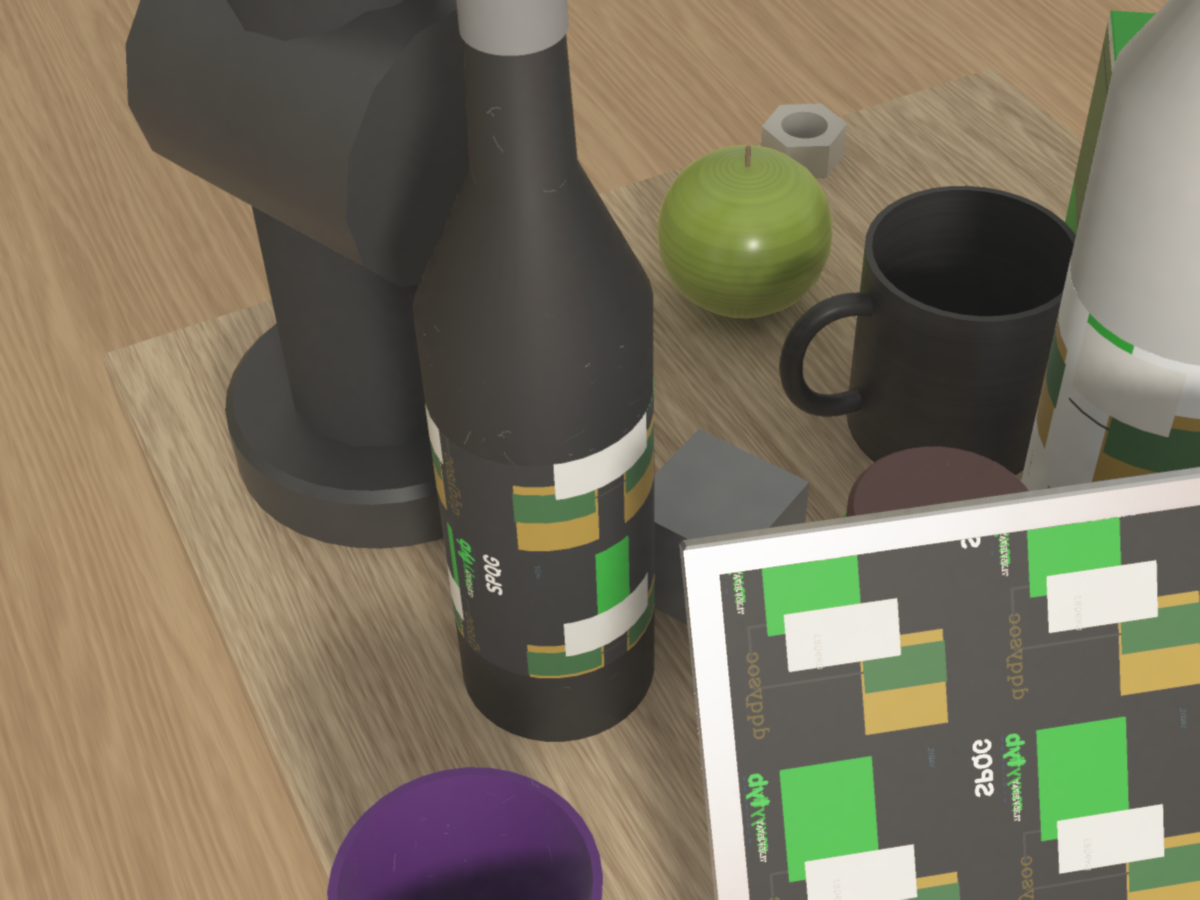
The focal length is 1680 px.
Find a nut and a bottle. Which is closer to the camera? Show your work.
Nut: at (807, 136), depth ≈ 89.8 cm
Bottle: at (539, 400), depth ≈ 50.7 cm
Compare the depths: 50.7 < 89.8
Closer: bottle
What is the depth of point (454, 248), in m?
0.499
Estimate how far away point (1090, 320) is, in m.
0.565
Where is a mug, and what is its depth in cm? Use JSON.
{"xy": [937, 352], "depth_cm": 66.9}
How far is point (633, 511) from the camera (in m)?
0.565
